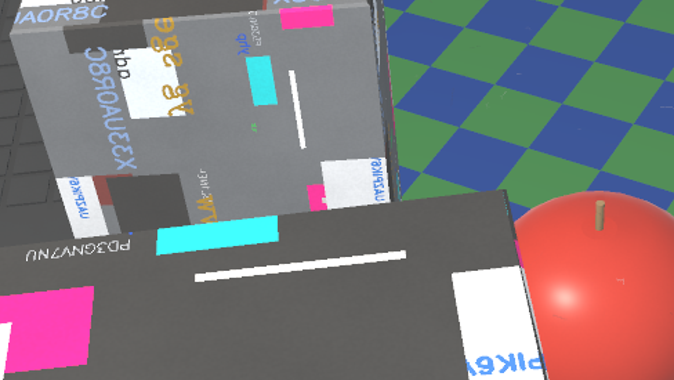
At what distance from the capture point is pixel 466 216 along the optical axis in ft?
0.767

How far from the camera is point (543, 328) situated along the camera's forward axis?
0.410 metres

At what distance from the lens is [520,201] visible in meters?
0.527

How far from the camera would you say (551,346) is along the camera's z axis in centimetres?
41.0

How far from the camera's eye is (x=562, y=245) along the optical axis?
415 millimetres

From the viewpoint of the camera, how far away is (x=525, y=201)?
1.729 ft
